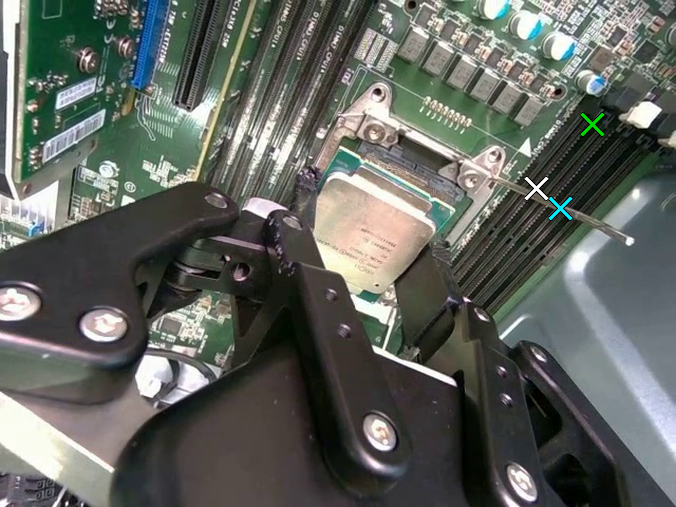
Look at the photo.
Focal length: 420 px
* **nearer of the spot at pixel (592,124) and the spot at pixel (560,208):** spot at pixel (560,208)
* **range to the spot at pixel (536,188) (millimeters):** 182
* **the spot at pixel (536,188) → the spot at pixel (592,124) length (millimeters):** 32
